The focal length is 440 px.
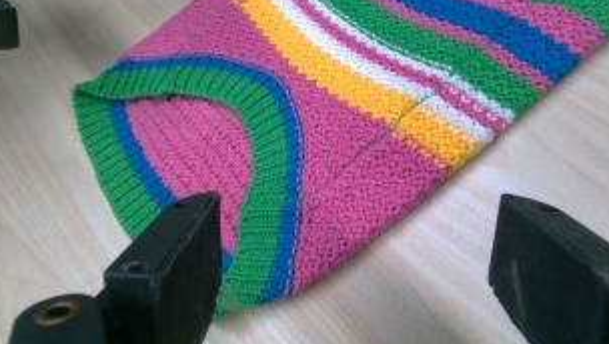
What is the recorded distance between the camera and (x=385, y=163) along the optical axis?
0.515ft

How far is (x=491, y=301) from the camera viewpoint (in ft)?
0.431

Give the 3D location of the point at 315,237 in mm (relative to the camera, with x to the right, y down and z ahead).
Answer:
(4, 22, 149)

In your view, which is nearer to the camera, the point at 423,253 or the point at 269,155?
the point at 423,253

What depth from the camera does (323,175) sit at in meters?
0.161

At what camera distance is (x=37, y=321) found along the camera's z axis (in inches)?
2.43

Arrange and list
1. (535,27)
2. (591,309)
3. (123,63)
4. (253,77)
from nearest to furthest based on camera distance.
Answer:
(591,309) → (535,27) → (253,77) → (123,63)

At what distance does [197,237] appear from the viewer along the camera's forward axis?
8.1 centimetres

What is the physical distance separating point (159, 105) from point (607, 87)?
7.34 inches

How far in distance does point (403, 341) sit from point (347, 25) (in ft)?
0.441

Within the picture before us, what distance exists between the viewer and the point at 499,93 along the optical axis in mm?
159

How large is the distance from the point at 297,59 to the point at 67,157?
0.396 feet

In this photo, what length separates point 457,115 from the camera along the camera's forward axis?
15.8 centimetres

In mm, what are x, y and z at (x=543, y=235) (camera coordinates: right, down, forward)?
(43, 11, 77)

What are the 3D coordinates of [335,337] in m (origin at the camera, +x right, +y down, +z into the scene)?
(0.010, 0.053, 0.138)

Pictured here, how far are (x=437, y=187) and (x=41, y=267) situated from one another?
0.542 feet

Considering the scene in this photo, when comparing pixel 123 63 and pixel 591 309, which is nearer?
pixel 591 309

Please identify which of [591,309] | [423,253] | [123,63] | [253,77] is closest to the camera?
[591,309]

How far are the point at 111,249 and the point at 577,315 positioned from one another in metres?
0.166

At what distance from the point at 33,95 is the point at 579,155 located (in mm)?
264

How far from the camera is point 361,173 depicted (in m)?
0.158

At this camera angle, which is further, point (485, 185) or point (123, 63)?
point (123, 63)

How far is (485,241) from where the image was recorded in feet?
0.461
